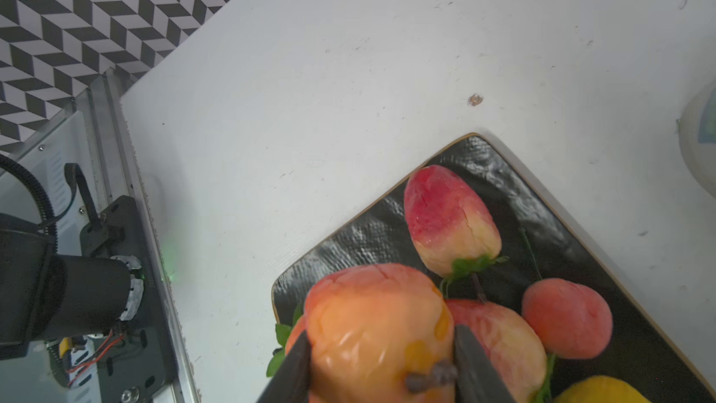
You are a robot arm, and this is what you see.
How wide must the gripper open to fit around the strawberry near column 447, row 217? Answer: around 1.9 in
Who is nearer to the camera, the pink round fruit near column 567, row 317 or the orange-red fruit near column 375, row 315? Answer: the orange-red fruit
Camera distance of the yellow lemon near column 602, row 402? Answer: around 5.2 in
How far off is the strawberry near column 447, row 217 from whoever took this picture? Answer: around 6.8 in
